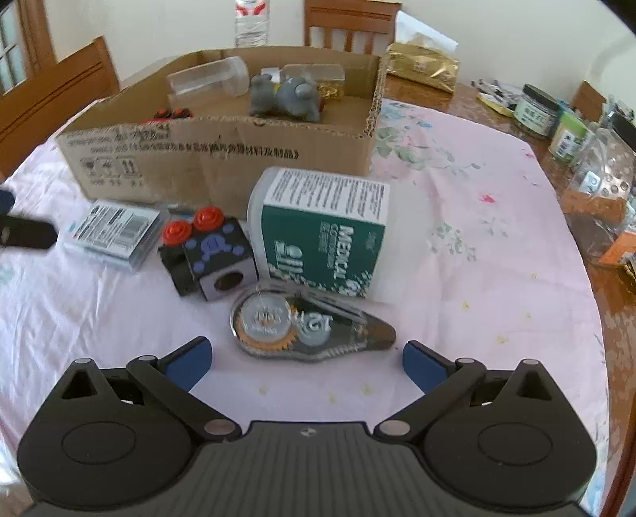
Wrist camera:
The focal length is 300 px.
How far is point x=458, y=213 from me, looking through this camera? Give it in metres.
=> Seen from the camera, point x=458, y=213 lies at a depth of 0.213 m.
Which one is deeper in the image, point x=509, y=308 or point x=254, y=42?
=> Of point x=254, y=42 and point x=509, y=308, the one sitting further away is point x=254, y=42.
Looking from the camera, how much further away is point x=371, y=282 than point x=111, y=384? Give it in metres.
=> The extra depth of point x=371, y=282 over point x=111, y=384 is 0.074 m.
Give me the range from the camera to point x=145, y=332. Give it in metres.
=> Point x=145, y=332 sits 0.152 m from the camera.
